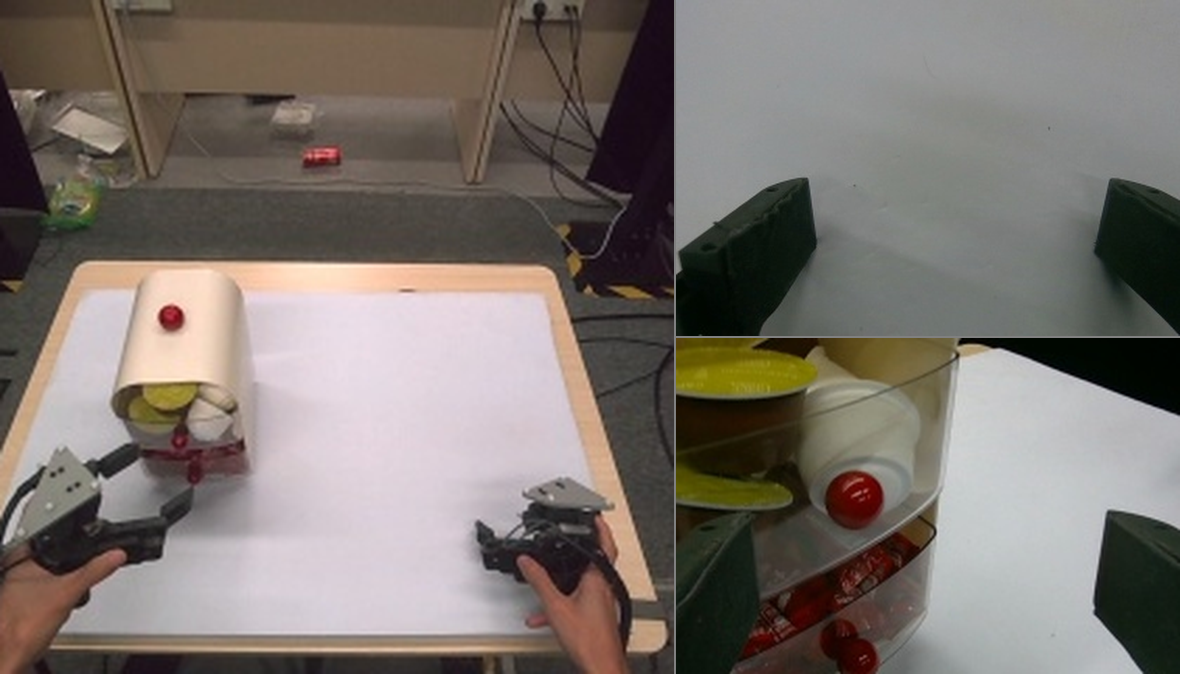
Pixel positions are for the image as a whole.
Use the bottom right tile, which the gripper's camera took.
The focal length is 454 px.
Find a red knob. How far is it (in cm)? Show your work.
Location: (854, 502)
Opposite edges: (834, 519), (875, 478)
Size in the image = √((875 - 834)² + (519 - 478)²) = 58 px
True size ≈ 1.7 cm
Distance = focal length · true size / size in the image = 454 · 1.7 / 58 = 13.3 cm
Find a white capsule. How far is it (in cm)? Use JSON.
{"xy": [862, 445], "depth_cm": 14.6}
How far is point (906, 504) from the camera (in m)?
0.171
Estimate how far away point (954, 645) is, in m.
0.255
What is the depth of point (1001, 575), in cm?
30.0
